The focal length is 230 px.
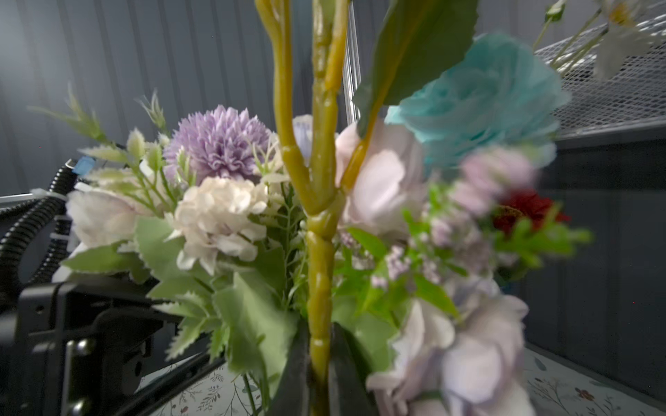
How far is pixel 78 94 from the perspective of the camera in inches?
18.52

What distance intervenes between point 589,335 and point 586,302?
0.179ft

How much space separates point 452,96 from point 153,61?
0.654 meters

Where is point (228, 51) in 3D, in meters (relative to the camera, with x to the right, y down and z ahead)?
(-0.235, -0.360, 0.597)

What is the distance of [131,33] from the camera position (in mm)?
502

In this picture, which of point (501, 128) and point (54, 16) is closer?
point (501, 128)

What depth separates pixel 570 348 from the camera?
414 mm

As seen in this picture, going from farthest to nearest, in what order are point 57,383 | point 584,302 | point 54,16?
point 54,16, point 584,302, point 57,383

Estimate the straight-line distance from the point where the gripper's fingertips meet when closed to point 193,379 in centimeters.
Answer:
6.6

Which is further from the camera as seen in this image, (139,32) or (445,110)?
(139,32)

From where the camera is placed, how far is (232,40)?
600mm

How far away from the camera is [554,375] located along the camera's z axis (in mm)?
376

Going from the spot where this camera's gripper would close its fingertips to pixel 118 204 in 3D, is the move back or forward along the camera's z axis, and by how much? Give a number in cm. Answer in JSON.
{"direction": "forward", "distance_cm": 1.8}

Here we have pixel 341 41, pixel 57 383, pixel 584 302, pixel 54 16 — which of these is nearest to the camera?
pixel 341 41

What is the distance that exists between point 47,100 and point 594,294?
1027 millimetres

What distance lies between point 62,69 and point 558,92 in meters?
0.732

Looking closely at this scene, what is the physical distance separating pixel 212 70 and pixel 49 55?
0.289 meters

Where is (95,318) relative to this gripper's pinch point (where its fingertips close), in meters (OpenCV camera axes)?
(-0.092, -0.005, 0.002)

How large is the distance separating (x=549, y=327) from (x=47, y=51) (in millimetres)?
1070

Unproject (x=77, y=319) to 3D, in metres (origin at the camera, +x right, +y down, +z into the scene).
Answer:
(-0.098, 0.045, 0.095)

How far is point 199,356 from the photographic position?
0.112 m

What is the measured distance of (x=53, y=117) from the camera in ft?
1.497

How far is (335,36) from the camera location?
0.208ft

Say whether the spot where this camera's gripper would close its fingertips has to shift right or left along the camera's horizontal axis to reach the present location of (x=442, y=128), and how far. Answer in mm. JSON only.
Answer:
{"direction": "right", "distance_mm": 55}

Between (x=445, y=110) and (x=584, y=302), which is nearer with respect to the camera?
(x=445, y=110)

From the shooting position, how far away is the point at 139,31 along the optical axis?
509 mm

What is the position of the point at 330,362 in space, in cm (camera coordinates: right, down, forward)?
(0.3, 4.7, 7.3)
